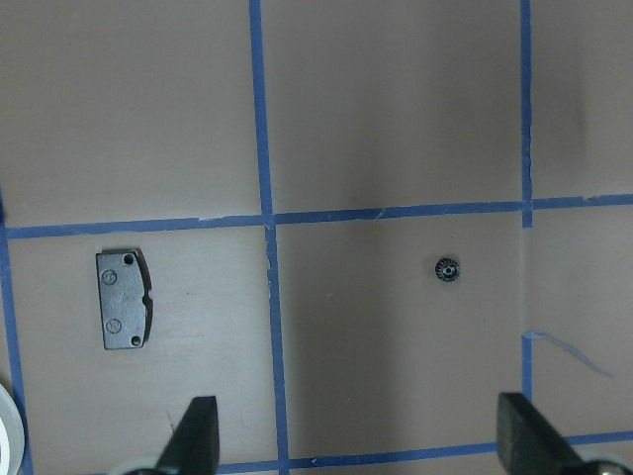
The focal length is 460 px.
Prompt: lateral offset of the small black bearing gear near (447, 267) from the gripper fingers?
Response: Right: 10.6 centimeters.

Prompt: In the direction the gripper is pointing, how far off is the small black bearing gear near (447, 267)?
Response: 27.4 centimeters.

